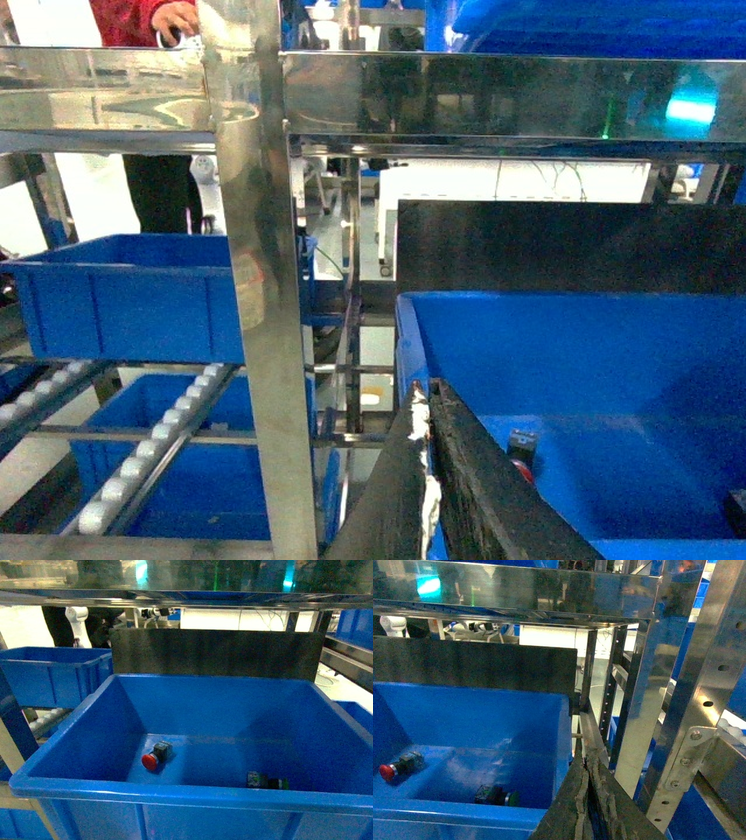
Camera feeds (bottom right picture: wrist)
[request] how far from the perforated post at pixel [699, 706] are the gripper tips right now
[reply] 26.8 centimeters
